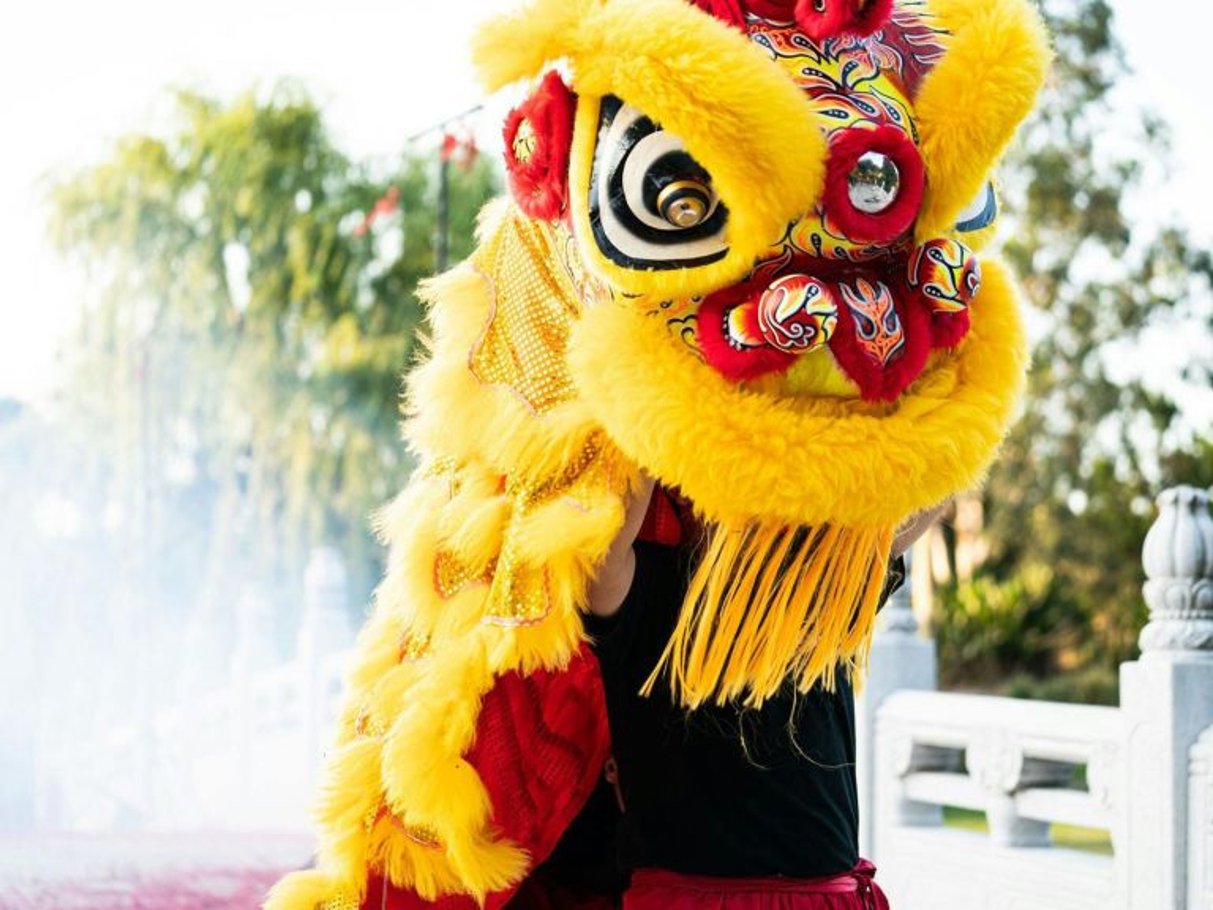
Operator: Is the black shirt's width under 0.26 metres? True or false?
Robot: false
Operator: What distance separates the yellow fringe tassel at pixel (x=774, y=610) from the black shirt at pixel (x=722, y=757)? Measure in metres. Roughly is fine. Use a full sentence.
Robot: Measured point to point, the yellow fringe tassel at pixel (x=774, y=610) and the black shirt at pixel (x=722, y=757) are 0.3 metres apart.
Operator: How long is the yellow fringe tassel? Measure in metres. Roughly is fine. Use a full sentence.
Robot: The overall length of the yellow fringe tassel works out to 0.4 metres.
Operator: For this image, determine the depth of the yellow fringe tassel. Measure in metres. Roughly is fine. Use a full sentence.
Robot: The camera is separated from the yellow fringe tassel by 3.0 metres.
